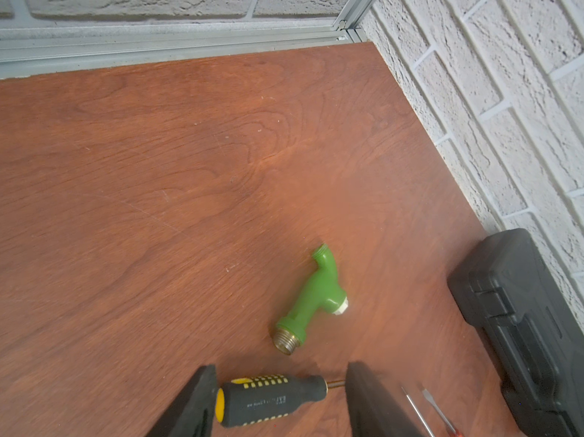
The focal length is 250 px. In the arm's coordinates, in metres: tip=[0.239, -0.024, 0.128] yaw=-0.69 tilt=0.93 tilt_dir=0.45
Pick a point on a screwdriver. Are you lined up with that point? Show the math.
Screwdriver: at (263, 398)
Spot straight below the gripper: (207, 346)
Error right in the picture ≈ 0.036 m
Error up in the picture ≈ -0.031 m
Picture right, in the arm's axes = (cos(yaw), sin(yaw)) = (cos(-0.69), sin(-0.69)) = (0.771, -0.637)
Picture up, in the arm's axes = (-sin(yaw), cos(yaw)) = (0.637, 0.771)
Move = error right * picture right + error up * picture up = 0.036 * (0.771, -0.637) + (-0.031) * (0.637, 0.771) = (0.008, -0.047) m
New position = tip + move = (0.239, -0.024) + (0.008, -0.047) = (0.247, -0.071) m
Distance to move = sqrt(0.008^2 + (-0.047)^2) = 0.048 m
Lined up (within 0.02 m)? 0.048 >= 0.02, so no
